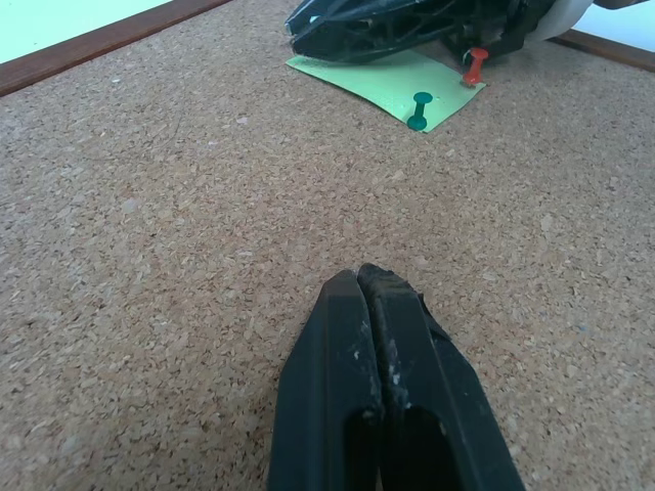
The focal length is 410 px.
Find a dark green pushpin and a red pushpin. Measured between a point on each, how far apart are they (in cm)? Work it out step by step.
Dark green pushpin: pixel (420, 110), depth ≈ 15.3 cm
Red pushpin: pixel (473, 64), depth ≈ 17.3 cm
Gap across the image ≈ 3.9 cm
Depth gap = 17.3 - 15.3 = 2.0 cm
Total distance = sqrt(gap across the image^2 + depth gap^2) = sqrt(3.9^2 + 2.0^2) = 4.4 cm
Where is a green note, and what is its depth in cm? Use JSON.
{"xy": [394, 88], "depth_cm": 17.0}
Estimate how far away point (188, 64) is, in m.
0.173
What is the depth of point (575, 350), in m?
0.101
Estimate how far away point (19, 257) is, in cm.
10.5
